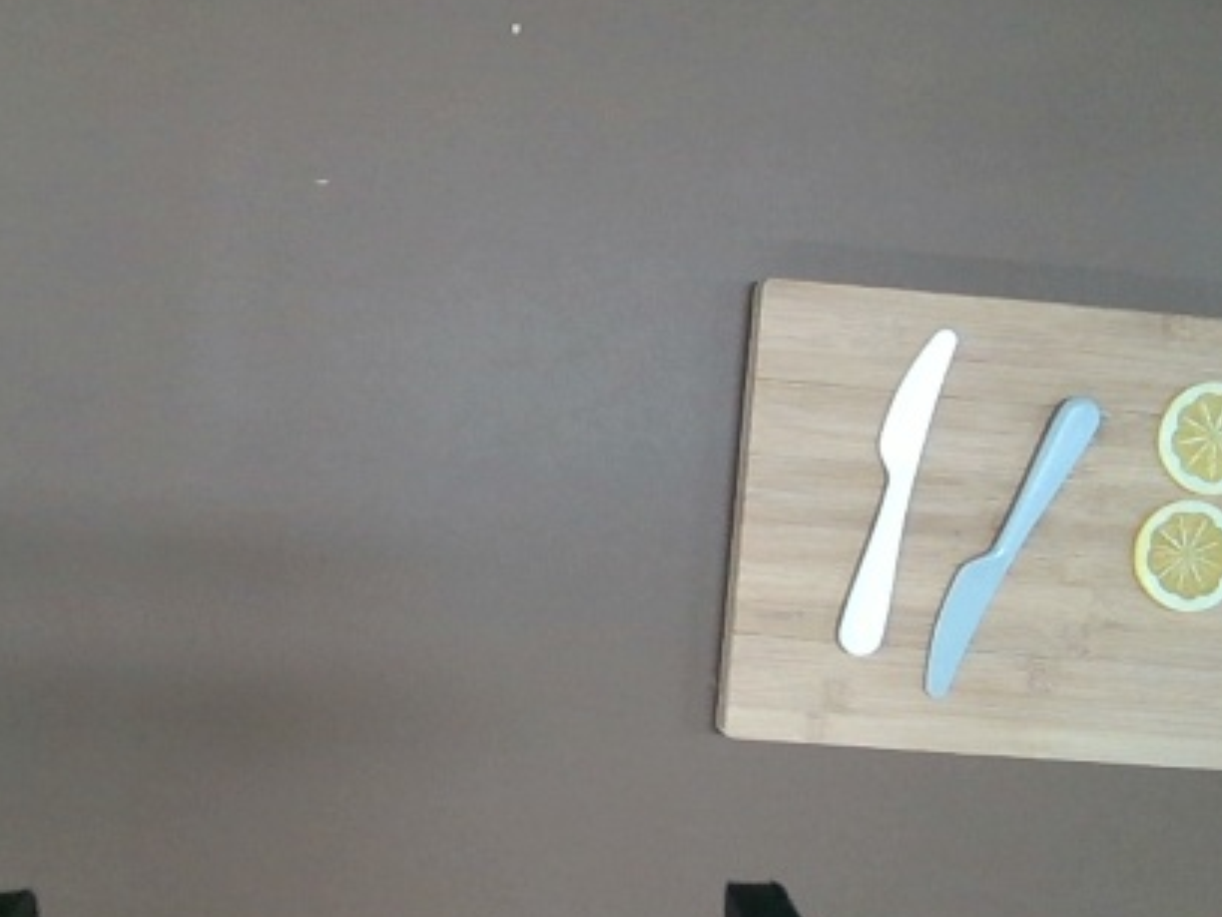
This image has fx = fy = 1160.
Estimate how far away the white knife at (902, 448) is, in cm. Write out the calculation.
True span ≈ 16.6 cm
Opposite edges: (852, 650), (930, 340)
Span in the image = √((930 − 852)² + (650 − 340)²) = 320 px
Depth = focal length × true span / span in the image = 1160 × 16.6 / 320 = 60.2 cm
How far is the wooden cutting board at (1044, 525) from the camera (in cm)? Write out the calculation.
True span ≈ 23.6 cm
Opposite edges: (1025, 756), (1062, 308)
Span in the image = √((1062 − 1025)² + (756 − 308)²) = 450 px
Depth = focal length × true span / span in the image = 1160 × 23.6 / 450 = 60.8 cm
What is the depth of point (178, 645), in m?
0.598
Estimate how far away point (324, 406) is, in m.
0.597
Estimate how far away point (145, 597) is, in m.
0.597
